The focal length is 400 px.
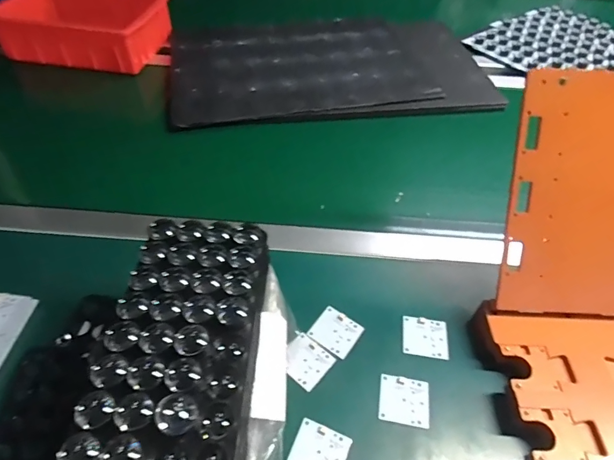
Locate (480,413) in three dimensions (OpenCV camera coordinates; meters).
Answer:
(0.167, 0.176, 0.389)

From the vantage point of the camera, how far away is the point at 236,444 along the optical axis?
9.79 inches

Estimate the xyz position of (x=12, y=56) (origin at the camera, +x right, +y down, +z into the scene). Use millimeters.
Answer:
(-556, -328, 762)

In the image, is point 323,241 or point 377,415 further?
point 323,241

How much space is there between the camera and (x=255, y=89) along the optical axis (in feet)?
2.355

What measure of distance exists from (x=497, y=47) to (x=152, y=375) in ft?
2.975

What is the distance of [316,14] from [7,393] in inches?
72.87

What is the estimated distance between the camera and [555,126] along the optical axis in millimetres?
373

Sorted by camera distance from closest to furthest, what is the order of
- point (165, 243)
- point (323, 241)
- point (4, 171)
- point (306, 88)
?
point (165, 243), point (323, 241), point (306, 88), point (4, 171)

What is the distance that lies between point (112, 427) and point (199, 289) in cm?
10.1

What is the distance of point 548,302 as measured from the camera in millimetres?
406

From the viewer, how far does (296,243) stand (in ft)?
1.730

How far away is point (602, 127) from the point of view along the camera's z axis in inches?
14.74

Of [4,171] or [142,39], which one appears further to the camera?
[4,171]

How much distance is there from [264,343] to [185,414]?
0.301ft

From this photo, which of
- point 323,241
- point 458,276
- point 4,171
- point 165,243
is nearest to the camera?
point 165,243

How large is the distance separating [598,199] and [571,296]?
0.099 m

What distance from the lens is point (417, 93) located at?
737 mm

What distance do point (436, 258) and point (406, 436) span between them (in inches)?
8.15

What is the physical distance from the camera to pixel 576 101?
36.8cm

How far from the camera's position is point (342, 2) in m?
1.942

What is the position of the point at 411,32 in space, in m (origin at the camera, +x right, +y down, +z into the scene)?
(0.222, -0.419, 0.858)

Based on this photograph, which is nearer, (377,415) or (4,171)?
(377,415)
